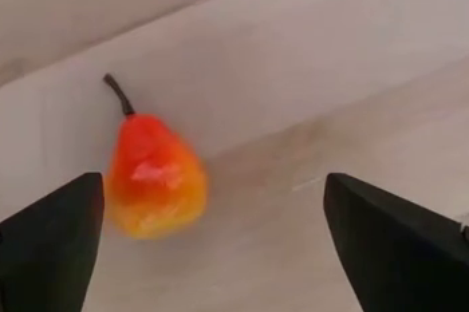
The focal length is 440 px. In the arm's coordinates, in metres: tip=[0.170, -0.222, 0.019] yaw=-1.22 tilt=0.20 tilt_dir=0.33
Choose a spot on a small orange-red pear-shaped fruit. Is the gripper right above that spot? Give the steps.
Small orange-red pear-shaped fruit: pixel (153, 177)
Where the gripper would land: (208, 163)
Offset right in the picture ≈ -0.017 m
Offset up in the picture ≈ 0.003 m
Picture right, in the arm's axes = (cos(yaw), sin(yaw)) = (cos(-1.22), sin(-1.22)) = (0.344, -0.939)
Picture up, in the arm's axes = (-sin(yaw), cos(yaw)) = (0.939, 0.344)
Move = offset right × picture right + offset up × picture up = -0.017 × (0.344, -0.939) + 0.003 × (0.939, 0.344) = (-0.003, 0.017) m
New position = tip + move = (0.170, -0.222) + (-0.003, 0.017) = (0.167, -0.205) m
Distance to move = √((-0.003)² + 0.017²) = 0.017 m
Lined up (within 0.02 m)? 0.017 < 0.02, so yes
